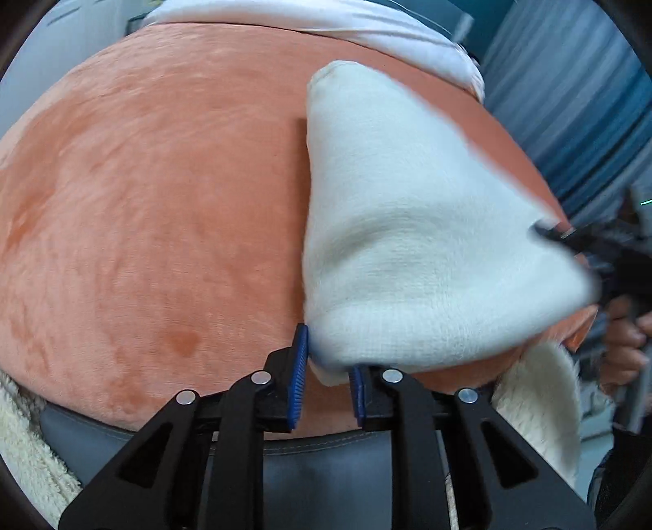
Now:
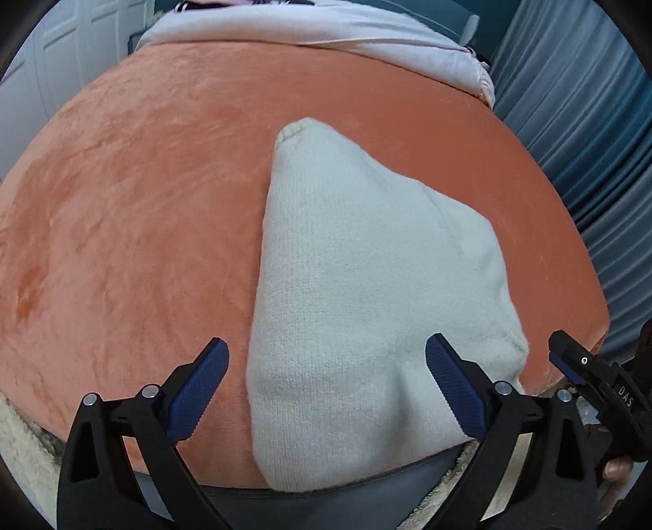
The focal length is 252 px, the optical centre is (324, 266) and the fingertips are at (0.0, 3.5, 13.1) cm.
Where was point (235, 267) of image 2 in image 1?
[274, 182]
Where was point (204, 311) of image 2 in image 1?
[243, 216]
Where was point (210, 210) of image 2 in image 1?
[242, 138]
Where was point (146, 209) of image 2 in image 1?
[174, 134]
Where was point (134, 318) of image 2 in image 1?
[160, 223]
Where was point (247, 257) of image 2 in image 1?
[285, 175]
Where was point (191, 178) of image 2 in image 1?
[220, 115]
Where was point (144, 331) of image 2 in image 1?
[171, 235]
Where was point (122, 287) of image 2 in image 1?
[147, 195]
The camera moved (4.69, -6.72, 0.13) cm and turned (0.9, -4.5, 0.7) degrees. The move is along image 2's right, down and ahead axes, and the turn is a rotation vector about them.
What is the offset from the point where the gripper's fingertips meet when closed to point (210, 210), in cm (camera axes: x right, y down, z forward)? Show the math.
Match in image 1: (242, 138)
Lens distortion: too large to triangulate
Estimated depth ≈ 21.3 cm
Right of the camera ≈ -10.7 cm
Down from the camera ≈ -5.2 cm
Offset = (right, down, depth) − fingertips = (-10.7, -5.2, 21.3) − (0.0, 3.5, 13.1) = (-10.7, -8.7, 8.2) cm
Would the fingertips close on that exact spot? no
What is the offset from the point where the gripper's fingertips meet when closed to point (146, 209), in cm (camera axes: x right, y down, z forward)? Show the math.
Match in image 1: (174, 134)
Lens distortion: too large to triangulate
Estimated depth ≈ 19.5 cm
Right of the camera ≈ -17.3 cm
Down from the camera ≈ -5.5 cm
Offset = (right, down, depth) − fingertips = (-17.3, -5.5, 19.5) − (0.0, 3.5, 13.1) = (-17.3, -9.0, 6.4) cm
Would the fingertips close on that exact spot? no
